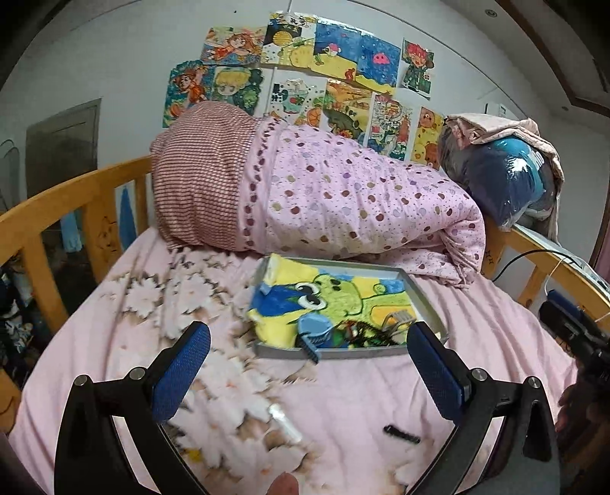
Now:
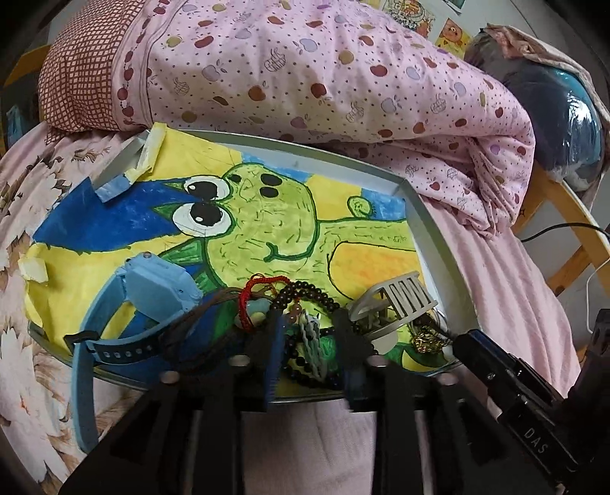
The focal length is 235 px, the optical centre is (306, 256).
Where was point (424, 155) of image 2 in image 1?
[413, 249]
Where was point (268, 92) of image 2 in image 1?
[329, 237]
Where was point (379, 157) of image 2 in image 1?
[386, 256]
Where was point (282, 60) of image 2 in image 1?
[335, 221]
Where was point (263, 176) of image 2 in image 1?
[331, 280]
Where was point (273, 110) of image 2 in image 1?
[331, 245]
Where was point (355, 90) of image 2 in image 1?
[370, 231]
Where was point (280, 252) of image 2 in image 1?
[349, 313]
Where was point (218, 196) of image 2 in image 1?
[314, 292]
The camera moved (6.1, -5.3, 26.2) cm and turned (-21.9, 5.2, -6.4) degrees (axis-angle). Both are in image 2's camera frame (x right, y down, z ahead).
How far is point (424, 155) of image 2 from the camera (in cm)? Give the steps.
In image 1: (413, 249)
Lens distortion: too large to triangulate
Estimated depth ≈ 33.0 cm
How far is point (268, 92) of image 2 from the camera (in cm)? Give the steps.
In image 1: (329, 237)
Lens distortion: too large to triangulate
Estimated depth ≈ 19.9 cm
